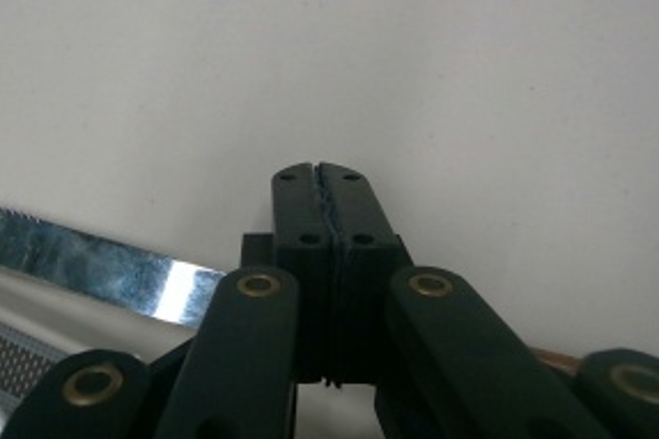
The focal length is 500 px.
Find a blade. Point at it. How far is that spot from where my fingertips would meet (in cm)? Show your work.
Where the fingertips would meet: pixel (326, 236), depth ≈ 11.2 cm
Blade: pixel (47, 253), depth ≈ 12.0 cm
Ahead = object depth − fingertip depth = 12.0 − 11.2 = 0.8 cm
Right of the fingertips ≈ -6.7 cm
Down from the fingertips ≈ 0.4 cm
Distance = √(ahead² + right² + down²) = √(0.8² + (-6.7)² + 0.4²) = 6.8 cm
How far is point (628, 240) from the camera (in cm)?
9.9
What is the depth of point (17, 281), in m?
0.122
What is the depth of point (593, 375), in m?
0.061
